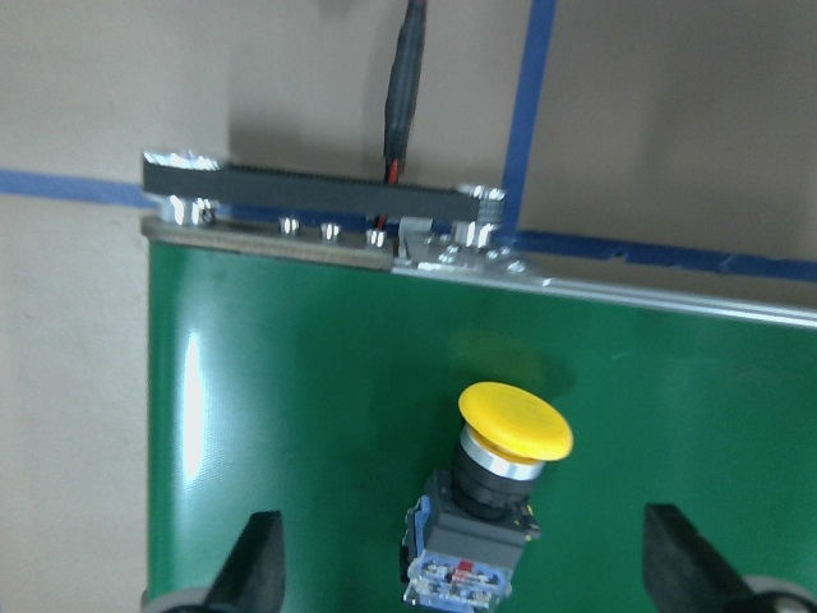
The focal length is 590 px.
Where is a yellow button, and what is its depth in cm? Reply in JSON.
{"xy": [506, 414], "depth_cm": 19.3}
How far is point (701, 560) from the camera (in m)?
0.117
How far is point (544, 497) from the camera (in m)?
0.223
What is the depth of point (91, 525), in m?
0.298
